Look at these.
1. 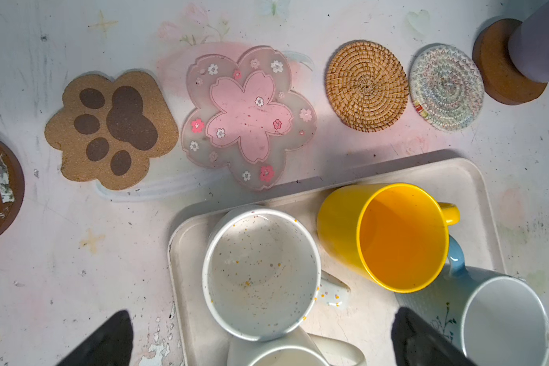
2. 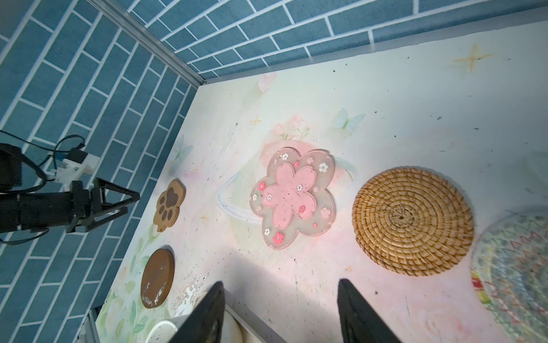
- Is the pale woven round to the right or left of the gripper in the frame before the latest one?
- Right
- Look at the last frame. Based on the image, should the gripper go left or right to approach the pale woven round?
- Right
